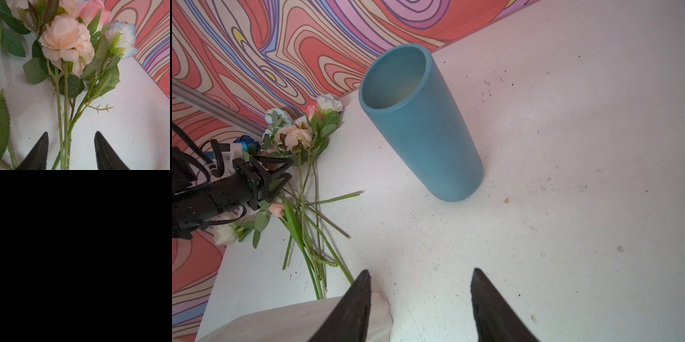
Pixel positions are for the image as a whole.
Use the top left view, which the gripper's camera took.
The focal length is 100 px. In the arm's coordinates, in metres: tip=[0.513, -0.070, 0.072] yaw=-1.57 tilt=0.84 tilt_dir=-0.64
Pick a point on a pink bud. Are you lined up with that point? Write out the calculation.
Pink bud: at (94, 16)
Where the gripper would land, going straight down: (51, 126)
Gap right in the image ≈ 0.049 m
Gap up in the image ≈ 0.161 m
Image right, in the arm's axes = (cos(yaw), sin(yaw)) = (cos(-1.57), sin(-1.57)) = (0.001, -1.000)
Image up, in the arm's axes = (-sin(yaw), cos(yaw)) = (1.000, 0.001)
Move = gap right × image right + gap up × image up = 0.049 × (0.001, -1.000) + 0.161 × (1.000, 0.001) = (0.161, -0.049) m
Target = tip + move = (0.513, -0.070) + (0.161, -0.049) = (0.674, -0.119) m
Distance to move = √(0.161² + (-0.049)²) = 0.168 m
Lined up (within 0.02 m)? 0.168 ≥ 0.02, so no
